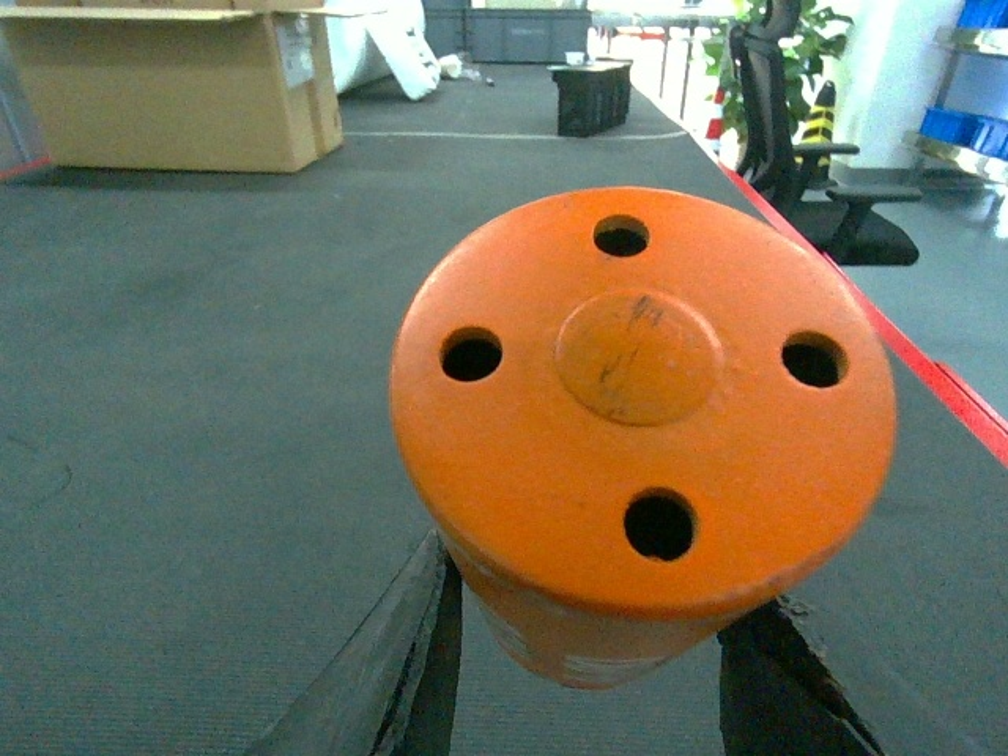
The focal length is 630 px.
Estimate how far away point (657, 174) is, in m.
1.108
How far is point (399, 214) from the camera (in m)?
0.921
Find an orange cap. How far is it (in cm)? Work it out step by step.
Position in the image: (643, 418)
Edge pixels: (436, 519), (847, 292)
Size in the image = √((847 − 436)² + (519 − 292)²) = 470 px
True size ≈ 5.0 cm
Depth = focal length × true size ÷ size in the image = 630 × 5.0 ÷ 470 = 6.7 cm
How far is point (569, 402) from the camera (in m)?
0.063
